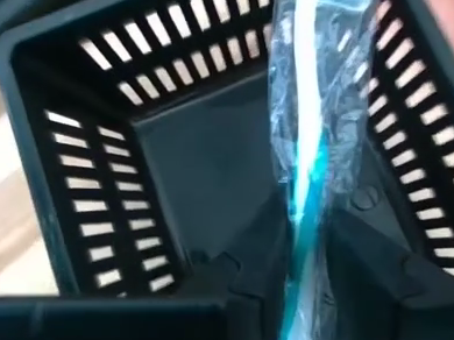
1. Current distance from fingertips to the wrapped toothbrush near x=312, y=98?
Estimated at 1.6 in.
